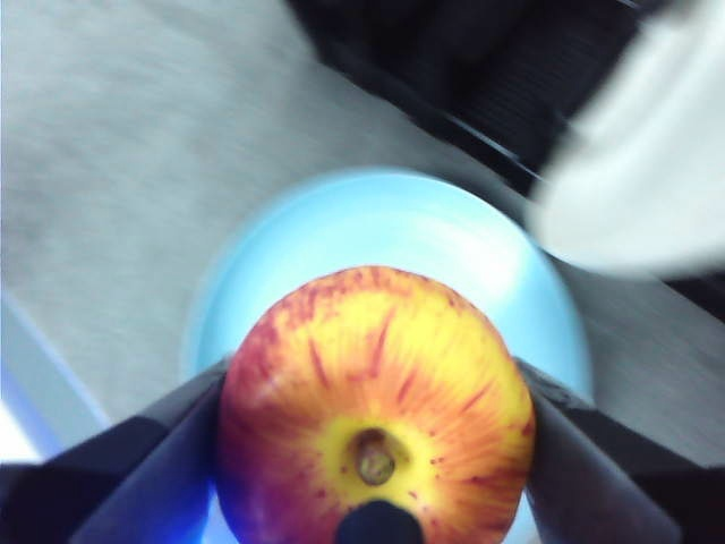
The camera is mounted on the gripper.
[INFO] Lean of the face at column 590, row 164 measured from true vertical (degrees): 36 deg
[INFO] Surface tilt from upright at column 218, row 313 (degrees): 46 deg
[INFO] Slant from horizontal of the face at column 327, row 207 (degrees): 35 deg
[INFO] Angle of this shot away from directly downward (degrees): 19 deg
